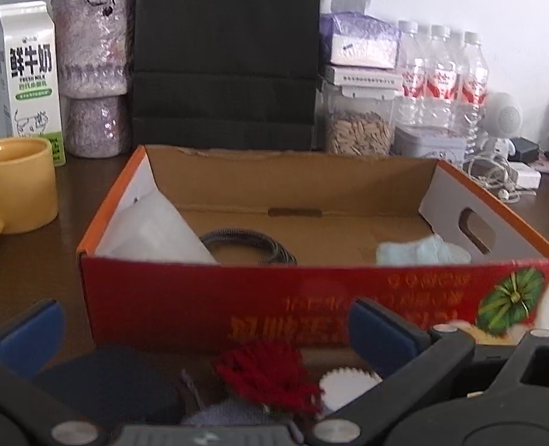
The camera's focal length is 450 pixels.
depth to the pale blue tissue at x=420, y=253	0.302 m
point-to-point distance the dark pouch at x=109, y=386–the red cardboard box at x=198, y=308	0.072 m
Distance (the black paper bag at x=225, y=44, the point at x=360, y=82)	0.187 m
